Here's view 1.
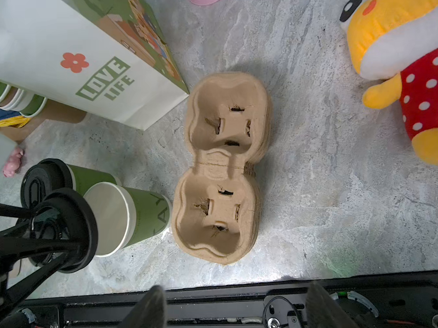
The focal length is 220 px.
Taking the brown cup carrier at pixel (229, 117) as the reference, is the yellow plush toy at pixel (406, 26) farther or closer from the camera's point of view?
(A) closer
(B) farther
A
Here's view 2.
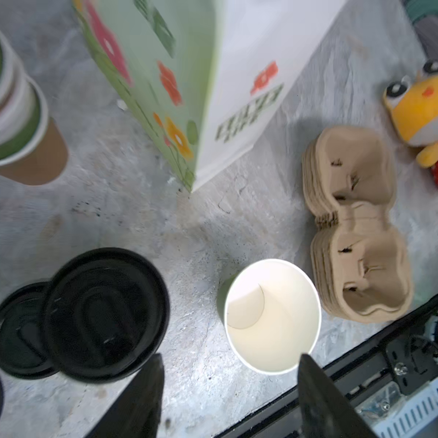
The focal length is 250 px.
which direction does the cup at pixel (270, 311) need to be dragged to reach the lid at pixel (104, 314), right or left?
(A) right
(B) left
B
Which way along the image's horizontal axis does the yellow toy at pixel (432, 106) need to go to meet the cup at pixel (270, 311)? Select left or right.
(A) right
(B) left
B
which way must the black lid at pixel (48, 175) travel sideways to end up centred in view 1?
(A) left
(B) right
B
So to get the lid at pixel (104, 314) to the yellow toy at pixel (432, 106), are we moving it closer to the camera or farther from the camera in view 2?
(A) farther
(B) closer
A
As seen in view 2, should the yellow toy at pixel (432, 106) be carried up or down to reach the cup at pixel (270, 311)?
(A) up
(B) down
B
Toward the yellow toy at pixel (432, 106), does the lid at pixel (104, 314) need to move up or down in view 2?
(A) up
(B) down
A
